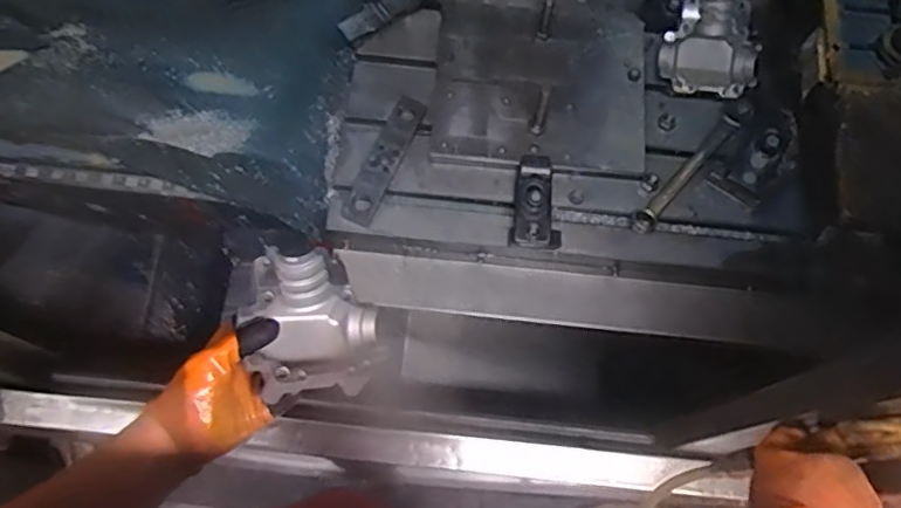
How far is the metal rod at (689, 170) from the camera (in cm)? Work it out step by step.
Edges: (747, 100), (635, 231)
Physical size ≈ 24.3 cm
Size in the image = √((747 − 635)² + (231 − 100)²) = 172 px
Focal length ≈ 700 px
Distance = focal length × physical size ÷ size in the image = 700 × 24.3 ÷ 172 = 98.9 cm
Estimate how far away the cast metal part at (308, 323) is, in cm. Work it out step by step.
Edges: (272, 245), (272, 404)
Physical size ≈ 15.4 cm
Size in the image = 404 − 245 = 159 px
Distance = focal length × physical size ÷ size in the image = 700 × 15.4 ÷ 159 = 67.8 cm
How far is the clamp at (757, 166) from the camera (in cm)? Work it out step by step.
Edges: (794, 118), (723, 193)
Physical size ≈ 14.4 cm
Size in the image = √((794 − 723)² + (193 − 118)²) = 103 px
Distance = focal length × physical size ÷ size in the image = 700 × 14.4 ÷ 103 = 97.9 cm
